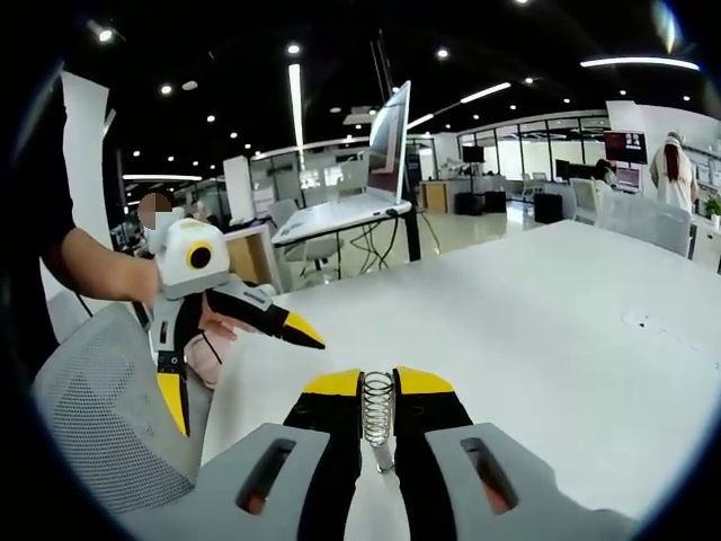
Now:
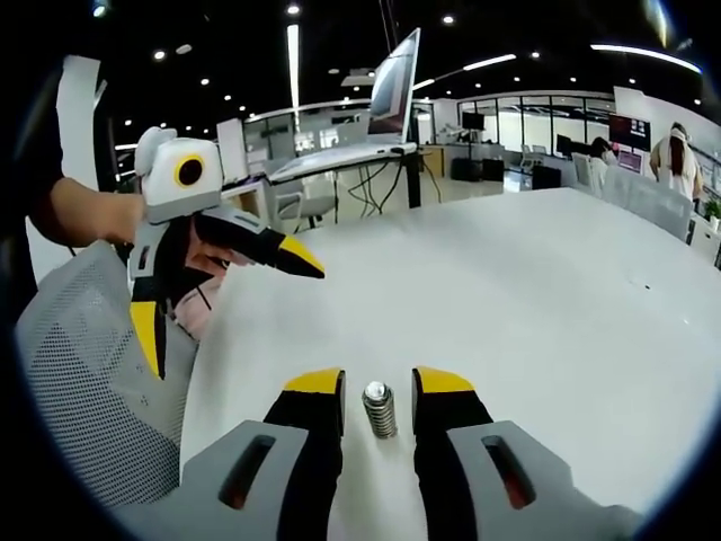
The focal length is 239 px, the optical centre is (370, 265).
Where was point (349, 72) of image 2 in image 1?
[351, 110]
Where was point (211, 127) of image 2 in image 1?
[217, 164]
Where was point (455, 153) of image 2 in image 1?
[457, 188]
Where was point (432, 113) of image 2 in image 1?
[433, 148]
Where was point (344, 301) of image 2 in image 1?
[343, 365]
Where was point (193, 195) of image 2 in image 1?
[204, 276]
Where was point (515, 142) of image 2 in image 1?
[515, 171]
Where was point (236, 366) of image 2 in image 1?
[248, 421]
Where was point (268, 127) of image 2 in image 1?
[274, 165]
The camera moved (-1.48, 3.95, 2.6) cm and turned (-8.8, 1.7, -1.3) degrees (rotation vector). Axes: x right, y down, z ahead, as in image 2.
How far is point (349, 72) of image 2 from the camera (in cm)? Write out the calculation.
Match in image 1: (351, 110)
Lens distortion: too large to triangulate
Depth ≈ 370.9 cm
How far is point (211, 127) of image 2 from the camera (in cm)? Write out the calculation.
Match in image 1: (217, 164)
Lens distortion: too large to triangulate
Depth ≈ 397.4 cm
